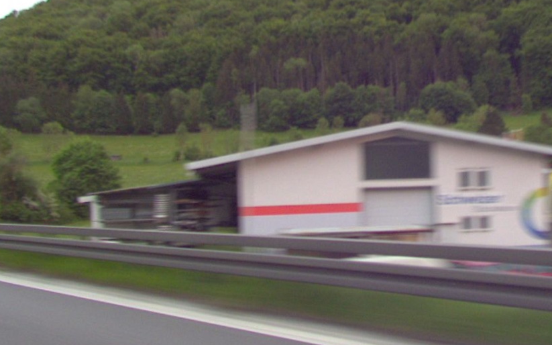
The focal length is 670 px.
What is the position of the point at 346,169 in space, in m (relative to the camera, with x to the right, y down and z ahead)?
(4.63, -0.20, 44.01)

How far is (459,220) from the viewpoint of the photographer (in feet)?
143

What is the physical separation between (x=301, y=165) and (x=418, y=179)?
309 inches

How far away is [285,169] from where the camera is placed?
44164mm

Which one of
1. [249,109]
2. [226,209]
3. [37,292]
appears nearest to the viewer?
[37,292]

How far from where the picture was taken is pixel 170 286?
35.5 feet

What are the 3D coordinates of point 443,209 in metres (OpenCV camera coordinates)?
(11.12, 2.41, 43.67)

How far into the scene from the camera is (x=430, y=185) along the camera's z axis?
4377cm

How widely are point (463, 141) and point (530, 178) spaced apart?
17.4 ft

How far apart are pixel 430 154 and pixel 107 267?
111 feet

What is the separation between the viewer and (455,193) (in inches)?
1719

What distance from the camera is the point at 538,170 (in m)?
43.5

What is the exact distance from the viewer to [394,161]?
43973 mm

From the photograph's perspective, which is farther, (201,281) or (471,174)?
(471,174)

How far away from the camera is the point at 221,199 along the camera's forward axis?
196 feet

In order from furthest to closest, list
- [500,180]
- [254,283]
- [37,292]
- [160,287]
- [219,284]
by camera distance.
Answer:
1. [500,180]
2. [37,292]
3. [160,287]
4. [219,284]
5. [254,283]

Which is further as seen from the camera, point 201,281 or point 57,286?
point 57,286

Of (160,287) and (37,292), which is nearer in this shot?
(160,287)

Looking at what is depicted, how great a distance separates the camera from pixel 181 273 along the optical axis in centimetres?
1116

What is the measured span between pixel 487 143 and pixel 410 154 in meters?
5.14

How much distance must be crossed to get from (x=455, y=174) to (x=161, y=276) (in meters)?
35.2

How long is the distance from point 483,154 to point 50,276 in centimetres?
3495

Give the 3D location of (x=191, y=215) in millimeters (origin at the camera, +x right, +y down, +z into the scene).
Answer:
(-5690, 2928, 48609)
